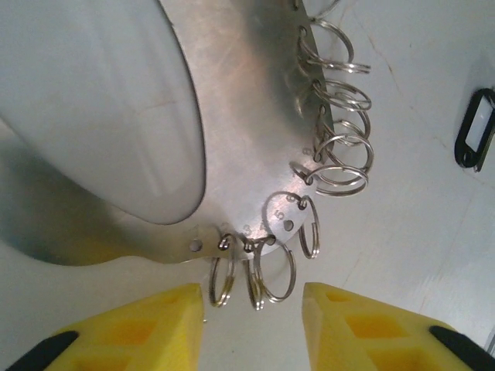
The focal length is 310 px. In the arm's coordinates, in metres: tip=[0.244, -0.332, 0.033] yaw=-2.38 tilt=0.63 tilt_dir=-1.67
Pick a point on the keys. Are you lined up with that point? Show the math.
Keys: pixel (473, 139)
Going straight down, the gripper lands at: (231, 281)
Offset right in the picture ~ 0.153 m
Offset up in the picture ~ 0.055 m
Picture right, in the arm's axes = (cos(yaw), sin(yaw)) = (cos(-2.38), sin(-2.38)) = (-0.724, -0.690)
Picture up, in the arm's axes = (-sin(yaw), cos(yaw)) = (0.690, -0.724)
Move = offset right * picture right + offset up * picture up = 0.153 * (-0.724, -0.690) + 0.055 * (0.690, -0.724) = (-0.073, -0.145) m
New position = tip + move = (0.244, -0.332) + (-0.073, -0.145) = (0.171, -0.477) m
Length of the move = sqrt((-0.073)**2 + (-0.145)**2) = 0.162 m
Lined up (within 0.02 m)? 0.162 >= 0.02, so no
